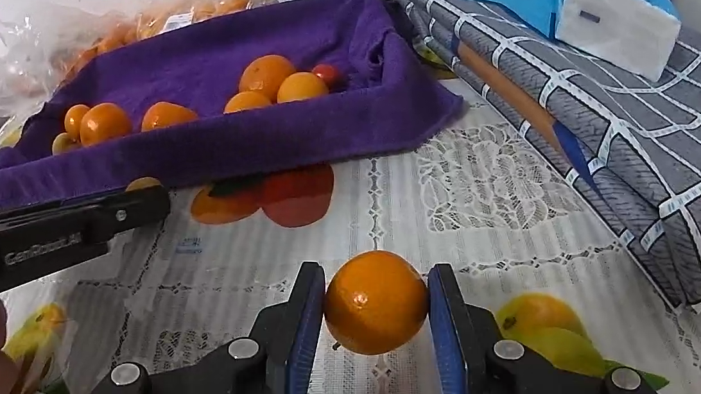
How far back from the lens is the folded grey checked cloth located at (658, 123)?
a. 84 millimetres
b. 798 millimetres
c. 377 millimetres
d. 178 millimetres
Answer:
d
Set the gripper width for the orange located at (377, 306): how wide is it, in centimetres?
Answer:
3.2 centimetres.
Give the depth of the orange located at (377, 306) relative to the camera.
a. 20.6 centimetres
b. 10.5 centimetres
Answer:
b
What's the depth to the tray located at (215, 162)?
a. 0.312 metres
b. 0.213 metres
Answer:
b
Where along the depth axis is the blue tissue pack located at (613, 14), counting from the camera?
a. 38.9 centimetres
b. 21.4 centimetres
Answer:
b
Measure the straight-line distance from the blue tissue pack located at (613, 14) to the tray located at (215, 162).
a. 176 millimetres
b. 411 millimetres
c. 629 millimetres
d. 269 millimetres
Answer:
d
